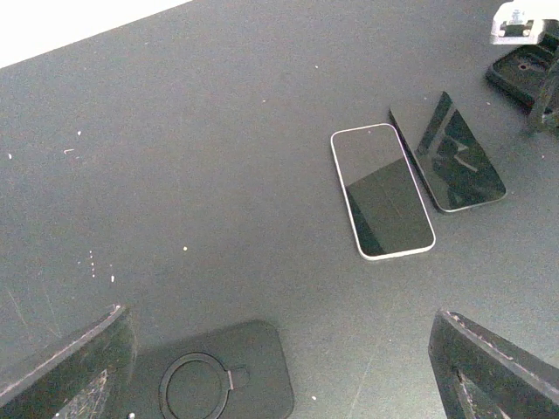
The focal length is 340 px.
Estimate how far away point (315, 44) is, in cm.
45.4
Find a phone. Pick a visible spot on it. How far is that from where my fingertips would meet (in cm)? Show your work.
Where the fingertips would meet: at (282, 330), depth ~ 9.6 cm
Phone: at (390, 223), depth ~ 32.4 cm
Forward = object depth - fingertip depth = 32.4 - 9.6 = 22.8 cm
Right of the fingertips ~ 10.4 cm
Down from the fingertips ~ -2.2 cm
Distance = sqrt(forward**2 + right**2 + down**2) = sqrt(22.8**2 + 10.4**2 + (-2.2)**2) = 25.2 cm
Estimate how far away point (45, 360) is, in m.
0.07
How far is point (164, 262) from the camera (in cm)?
33.1
